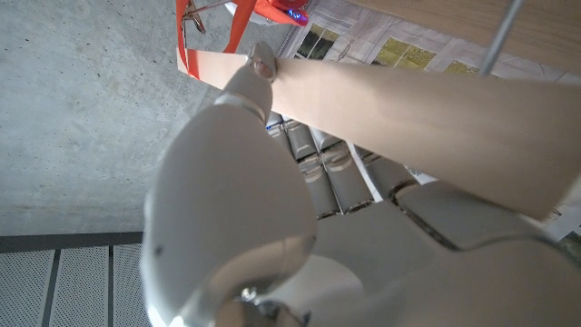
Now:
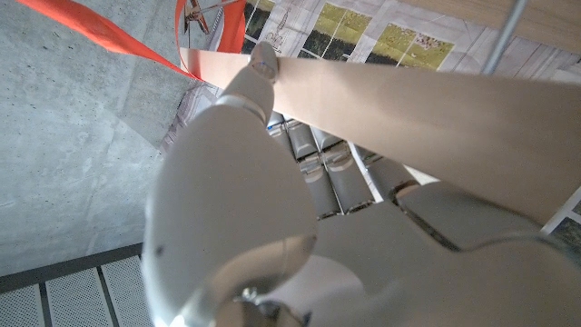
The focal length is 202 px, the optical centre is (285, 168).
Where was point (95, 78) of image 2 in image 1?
[182, 86]
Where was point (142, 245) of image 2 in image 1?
hidden
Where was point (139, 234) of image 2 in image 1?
hidden
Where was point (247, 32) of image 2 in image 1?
[310, 57]
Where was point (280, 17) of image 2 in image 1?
[343, 47]
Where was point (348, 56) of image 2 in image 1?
hidden
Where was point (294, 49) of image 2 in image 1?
hidden
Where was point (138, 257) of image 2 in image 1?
hidden
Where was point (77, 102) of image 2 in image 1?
[166, 104]
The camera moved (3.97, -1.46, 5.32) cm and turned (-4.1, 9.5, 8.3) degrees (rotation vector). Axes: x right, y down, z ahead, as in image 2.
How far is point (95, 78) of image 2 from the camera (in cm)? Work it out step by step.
Match in image 1: (182, 86)
Lens distortion: small, but non-square pixels can throw off triangulation
Estimated depth ~ 73.4 cm
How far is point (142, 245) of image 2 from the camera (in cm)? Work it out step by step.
Match in image 1: hidden, so can't triangulate
Estimated depth ~ 132.7 cm
